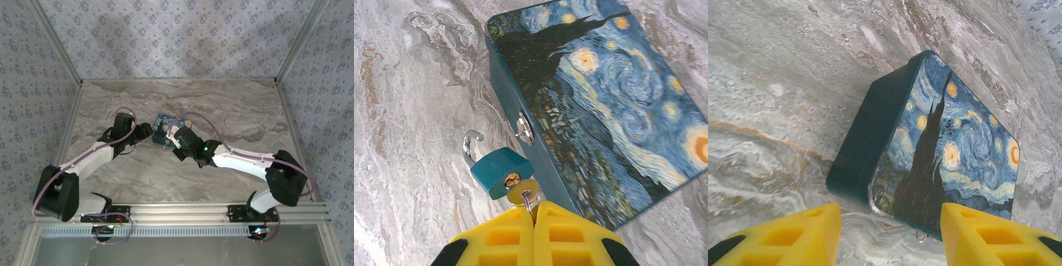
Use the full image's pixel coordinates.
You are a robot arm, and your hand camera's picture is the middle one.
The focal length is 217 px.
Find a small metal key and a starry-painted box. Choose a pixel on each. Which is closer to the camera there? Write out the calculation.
Small metal key: pixel (521, 193), depth ≈ 9.5 cm
Starry-painted box: pixel (614, 94), depth ≈ 16.0 cm
Compare the depths: 9.5 < 16.0
Answer: small metal key
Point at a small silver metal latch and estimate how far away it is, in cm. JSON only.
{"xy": [524, 128], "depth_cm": 16.5}
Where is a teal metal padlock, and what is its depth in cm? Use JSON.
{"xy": [499, 169], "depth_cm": 9.7}
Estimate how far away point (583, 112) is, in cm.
15.1
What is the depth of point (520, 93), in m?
0.148
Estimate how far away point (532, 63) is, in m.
0.157
